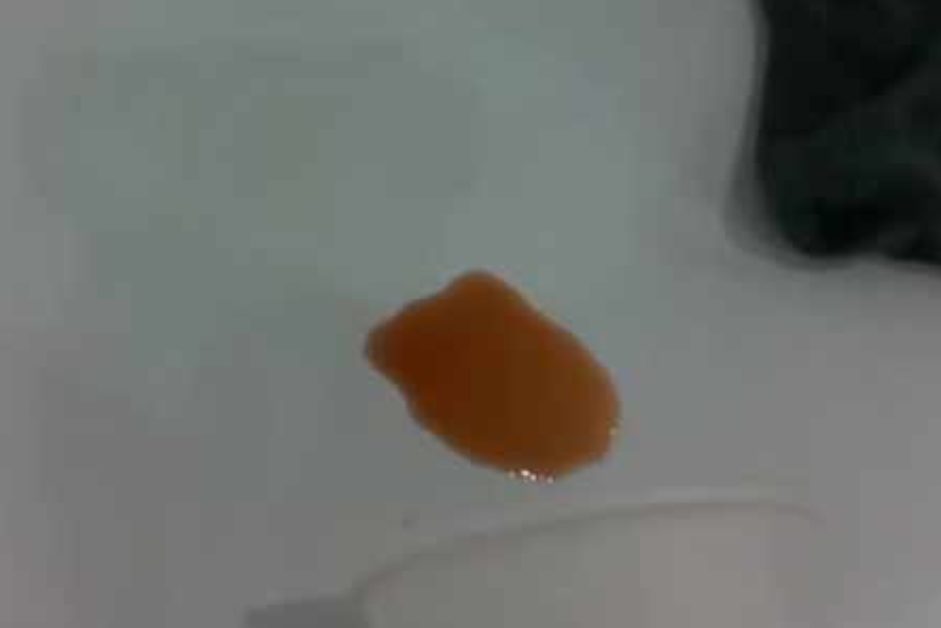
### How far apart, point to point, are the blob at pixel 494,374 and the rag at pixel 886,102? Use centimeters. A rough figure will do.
11cm

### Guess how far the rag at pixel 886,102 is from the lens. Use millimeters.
288mm

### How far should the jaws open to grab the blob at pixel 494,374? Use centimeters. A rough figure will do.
5cm

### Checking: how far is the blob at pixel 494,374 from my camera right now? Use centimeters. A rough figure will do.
26cm

